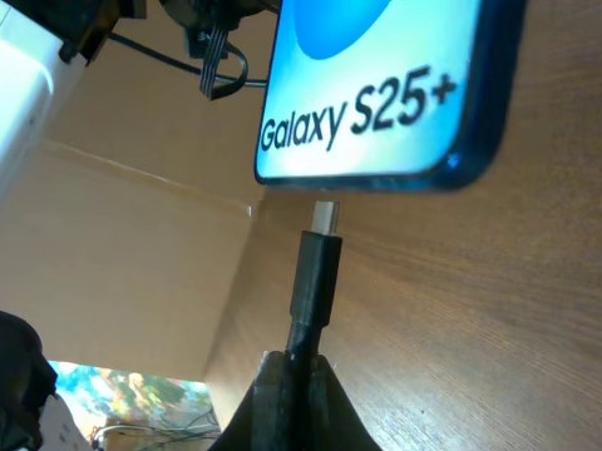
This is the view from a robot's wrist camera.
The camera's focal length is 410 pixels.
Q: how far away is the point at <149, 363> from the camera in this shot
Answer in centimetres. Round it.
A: 88 cm.
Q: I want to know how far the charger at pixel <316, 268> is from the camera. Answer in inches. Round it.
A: 3 in.
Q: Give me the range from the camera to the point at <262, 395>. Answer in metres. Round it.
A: 0.07 m.
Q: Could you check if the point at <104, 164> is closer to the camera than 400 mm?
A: No.
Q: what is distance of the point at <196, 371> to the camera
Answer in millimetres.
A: 918 mm.
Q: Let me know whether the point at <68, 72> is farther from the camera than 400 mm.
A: No.
